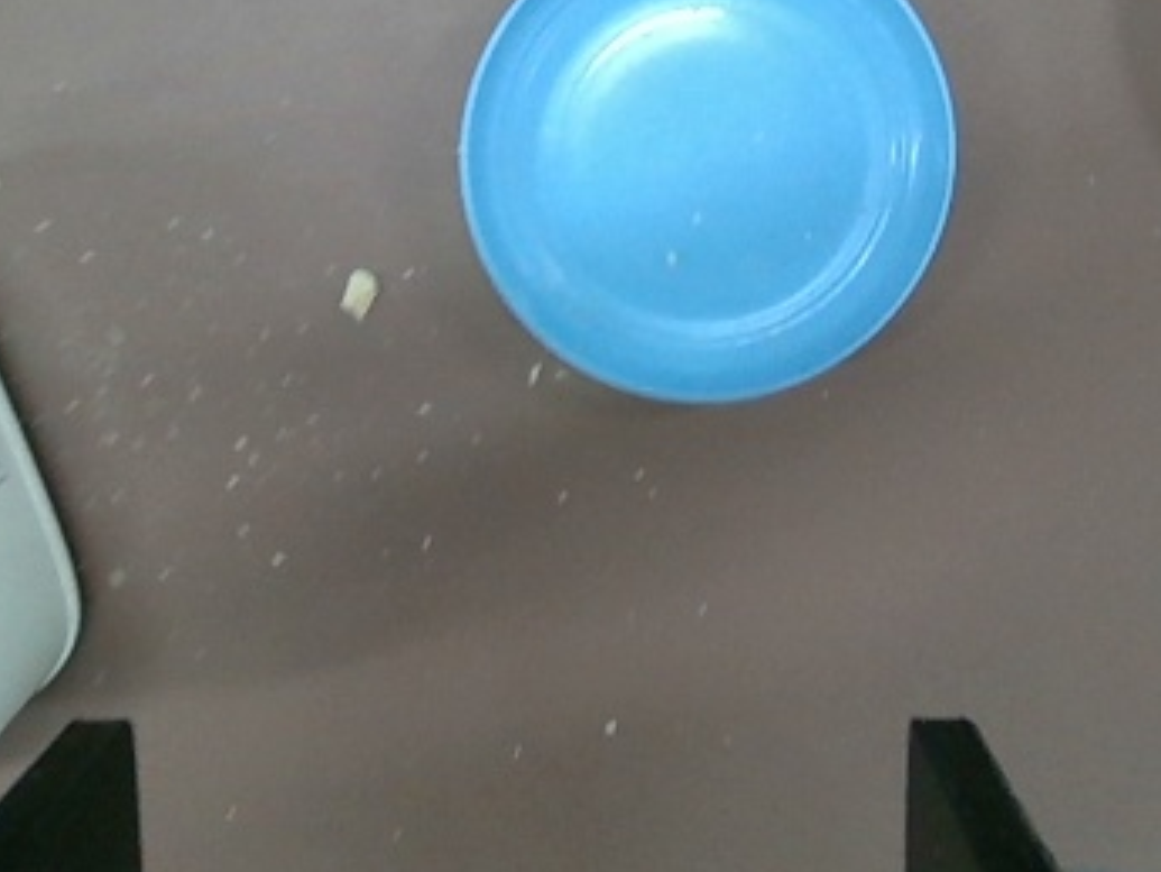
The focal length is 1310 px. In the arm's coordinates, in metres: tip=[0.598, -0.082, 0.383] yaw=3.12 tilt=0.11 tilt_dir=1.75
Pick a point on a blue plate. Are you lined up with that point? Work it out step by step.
Blue plate: pixel (708, 112)
Where the gripper would land: (563, 227)
Offset right in the picture ≈ 0.060 m
Offset up in the picture ≈ 0.045 m
Picture right, in the arm's axes = (cos(yaw), sin(yaw)) = (cos(3.12), sin(3.12)) = (-1.000, 0.022)
Picture up, in the arm's axes = (-sin(yaw), cos(yaw)) = (-0.022, -1.000)
Move = offset right · picture right + offset up · picture up = 0.060 · (-1.000, 0.022) + 0.045 · (-0.022, -1.000) = (-0.061, -0.044) m
Target = tip + move = (0.598, -0.082) + (-0.061, -0.044) = (0.537, -0.126) m
Length of the move = √((-0.061)² + (-0.044)²) = 0.075 m
Lined up (within 0.02 m)? 0.075 ≥ 0.02, so no
